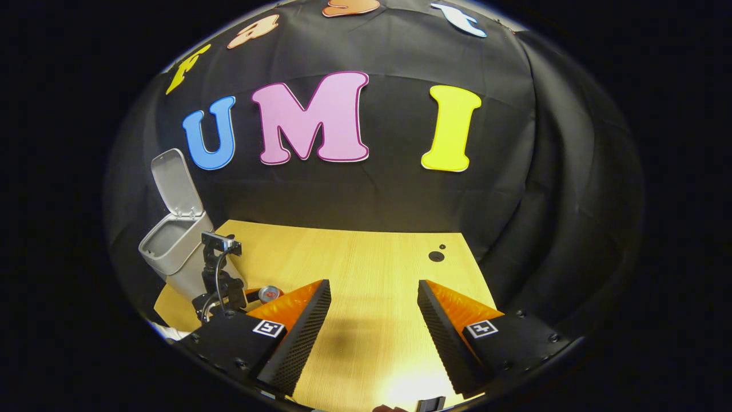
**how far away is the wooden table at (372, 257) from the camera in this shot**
approx. 591 mm

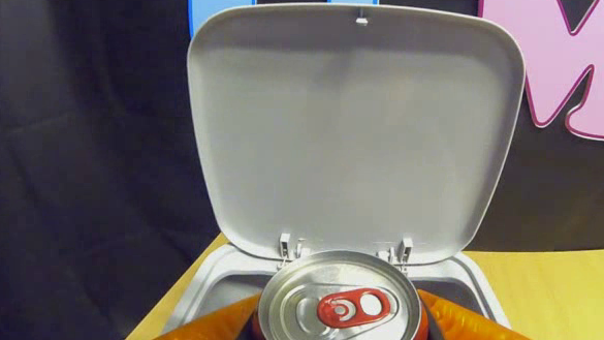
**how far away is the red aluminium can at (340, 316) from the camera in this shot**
approx. 107 mm

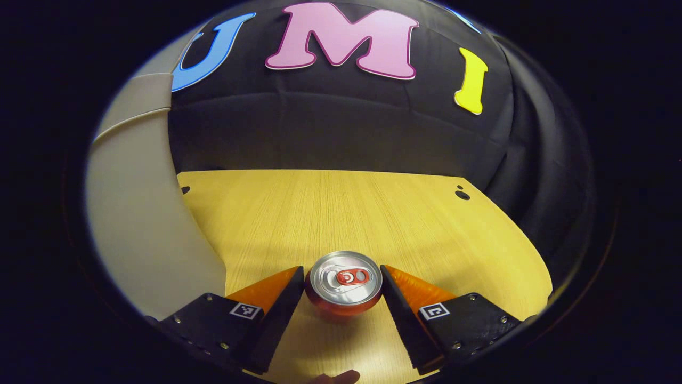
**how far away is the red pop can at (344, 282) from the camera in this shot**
approx. 113 mm

